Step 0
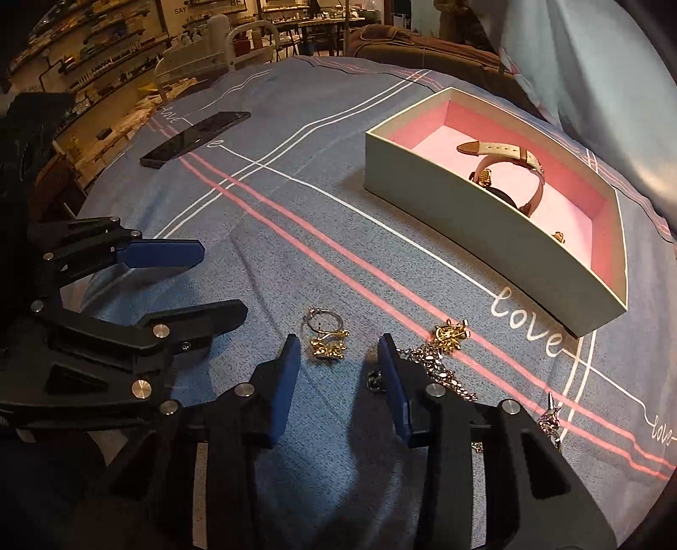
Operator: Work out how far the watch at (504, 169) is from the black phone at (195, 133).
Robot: ~38.2 centimetres
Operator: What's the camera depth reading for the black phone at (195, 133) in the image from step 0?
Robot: ~28.6 centimetres
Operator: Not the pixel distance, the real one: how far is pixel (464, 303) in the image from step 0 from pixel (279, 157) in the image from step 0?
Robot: ~20.1 centimetres
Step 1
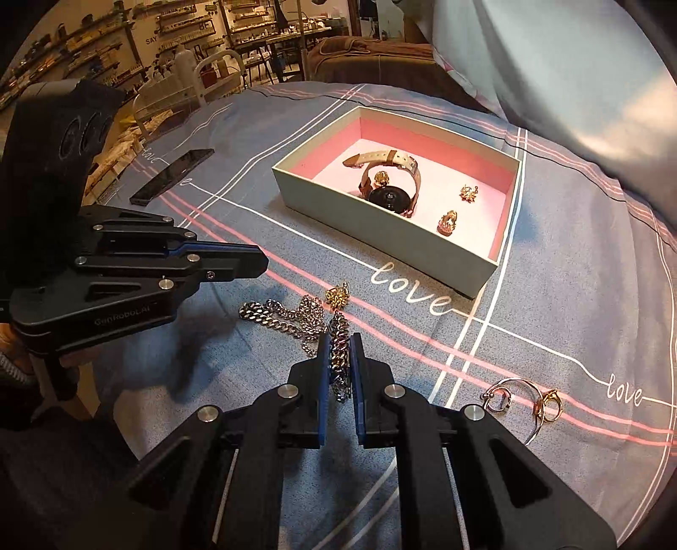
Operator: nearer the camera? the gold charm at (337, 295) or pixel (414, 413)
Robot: Pixel (414, 413)
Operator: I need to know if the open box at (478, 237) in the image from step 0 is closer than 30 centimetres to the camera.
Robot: Yes
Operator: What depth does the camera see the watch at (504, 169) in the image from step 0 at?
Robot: ~19.9 centimetres
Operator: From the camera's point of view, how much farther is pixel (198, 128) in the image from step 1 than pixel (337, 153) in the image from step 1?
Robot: ~16.4 centimetres
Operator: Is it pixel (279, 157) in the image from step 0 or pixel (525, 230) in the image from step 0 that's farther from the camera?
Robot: Pixel (279, 157) in the image from step 0
